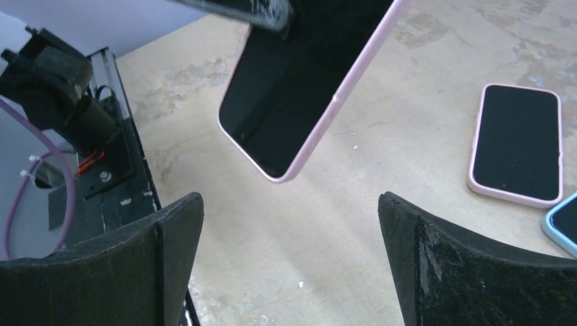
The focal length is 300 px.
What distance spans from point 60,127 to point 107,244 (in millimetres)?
368

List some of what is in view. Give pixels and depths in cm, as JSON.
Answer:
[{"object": "held phone", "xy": [299, 88], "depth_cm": 16.2}]

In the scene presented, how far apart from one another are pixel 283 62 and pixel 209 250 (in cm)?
21.7

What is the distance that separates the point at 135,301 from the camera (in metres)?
0.086

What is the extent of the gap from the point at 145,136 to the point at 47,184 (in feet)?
0.465

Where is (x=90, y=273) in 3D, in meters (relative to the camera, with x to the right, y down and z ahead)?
(-0.046, 0.024, 0.067)

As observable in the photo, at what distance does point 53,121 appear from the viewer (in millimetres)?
342

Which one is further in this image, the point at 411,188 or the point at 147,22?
the point at 147,22

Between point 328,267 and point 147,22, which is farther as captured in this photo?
point 147,22

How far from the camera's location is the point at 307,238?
292mm

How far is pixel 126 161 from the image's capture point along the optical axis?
391 mm

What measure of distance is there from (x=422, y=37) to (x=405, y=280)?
42.8cm

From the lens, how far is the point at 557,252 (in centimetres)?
24.1

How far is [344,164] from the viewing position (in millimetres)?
333

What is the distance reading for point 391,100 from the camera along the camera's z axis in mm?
375

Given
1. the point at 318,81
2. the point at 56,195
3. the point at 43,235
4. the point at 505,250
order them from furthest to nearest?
the point at 56,195
the point at 43,235
the point at 318,81
the point at 505,250

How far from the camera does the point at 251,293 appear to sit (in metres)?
0.272

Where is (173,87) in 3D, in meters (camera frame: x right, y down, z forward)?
(-0.201, -0.133, 0.488)
